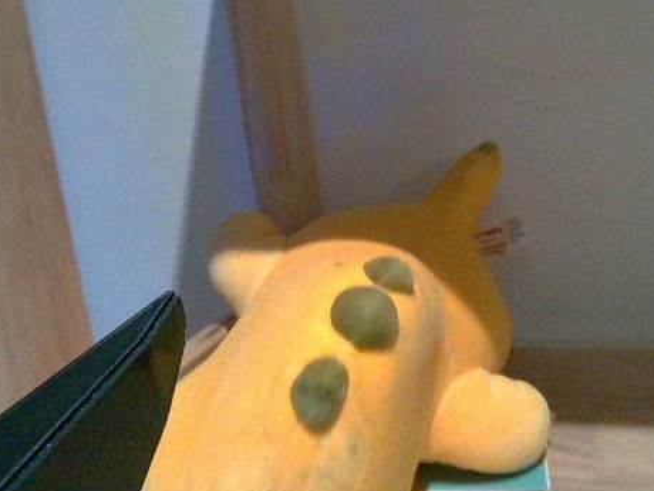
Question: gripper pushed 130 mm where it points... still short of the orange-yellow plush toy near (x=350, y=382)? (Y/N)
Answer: N

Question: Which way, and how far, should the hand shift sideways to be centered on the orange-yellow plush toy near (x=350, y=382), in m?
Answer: 0.017 m left

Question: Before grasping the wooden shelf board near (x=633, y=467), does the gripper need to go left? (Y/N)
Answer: N

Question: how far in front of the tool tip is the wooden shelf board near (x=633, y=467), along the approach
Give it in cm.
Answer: 8.7 cm

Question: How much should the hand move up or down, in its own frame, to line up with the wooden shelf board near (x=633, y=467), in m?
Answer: 0.175 m down

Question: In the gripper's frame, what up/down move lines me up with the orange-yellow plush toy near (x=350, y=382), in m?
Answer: 0.075 m down

